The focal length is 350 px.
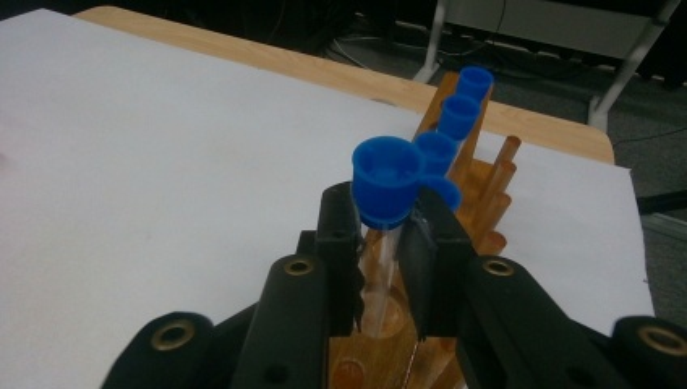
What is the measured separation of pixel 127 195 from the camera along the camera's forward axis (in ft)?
0.920

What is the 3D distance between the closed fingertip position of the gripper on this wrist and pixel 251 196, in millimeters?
190

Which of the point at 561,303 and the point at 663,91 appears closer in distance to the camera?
the point at 561,303

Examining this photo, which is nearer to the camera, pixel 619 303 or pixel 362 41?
pixel 619 303

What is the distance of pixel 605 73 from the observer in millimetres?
1753

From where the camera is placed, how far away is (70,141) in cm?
32.5

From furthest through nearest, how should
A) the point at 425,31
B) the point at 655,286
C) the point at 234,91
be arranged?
1. the point at 425,31
2. the point at 655,286
3. the point at 234,91

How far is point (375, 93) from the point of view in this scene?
435 millimetres

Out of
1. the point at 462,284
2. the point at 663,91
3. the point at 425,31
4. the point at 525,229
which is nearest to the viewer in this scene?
the point at 462,284

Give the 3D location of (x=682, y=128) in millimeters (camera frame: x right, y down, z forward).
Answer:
(1431, -274, 1476)

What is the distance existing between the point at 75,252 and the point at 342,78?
34.2 cm

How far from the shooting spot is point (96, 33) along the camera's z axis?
0.487m

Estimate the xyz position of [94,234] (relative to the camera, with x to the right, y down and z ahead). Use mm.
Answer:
(-180, 29, 254)

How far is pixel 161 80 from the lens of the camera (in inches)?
15.92

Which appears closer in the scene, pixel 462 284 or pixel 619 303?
pixel 462 284

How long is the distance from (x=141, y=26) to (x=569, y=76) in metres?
1.883

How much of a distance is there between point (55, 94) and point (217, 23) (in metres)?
1.319

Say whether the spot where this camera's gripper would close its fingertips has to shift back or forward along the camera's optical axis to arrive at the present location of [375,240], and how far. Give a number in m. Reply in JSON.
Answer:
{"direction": "back", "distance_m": 0.028}

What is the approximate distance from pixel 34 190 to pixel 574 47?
1.728m

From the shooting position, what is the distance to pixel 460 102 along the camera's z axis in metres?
0.157

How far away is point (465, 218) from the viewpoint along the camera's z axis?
10.03 inches

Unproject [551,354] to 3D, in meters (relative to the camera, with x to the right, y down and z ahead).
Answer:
(0.029, 0.022, 0.048)

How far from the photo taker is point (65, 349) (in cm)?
19.9

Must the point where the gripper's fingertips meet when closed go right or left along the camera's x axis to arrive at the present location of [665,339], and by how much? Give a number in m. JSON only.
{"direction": "right", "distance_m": 0.041}

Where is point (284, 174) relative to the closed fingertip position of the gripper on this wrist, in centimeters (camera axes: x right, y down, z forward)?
(-5.9, -2.3, 19.0)

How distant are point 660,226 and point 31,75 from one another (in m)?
1.563

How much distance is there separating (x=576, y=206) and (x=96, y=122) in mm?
446
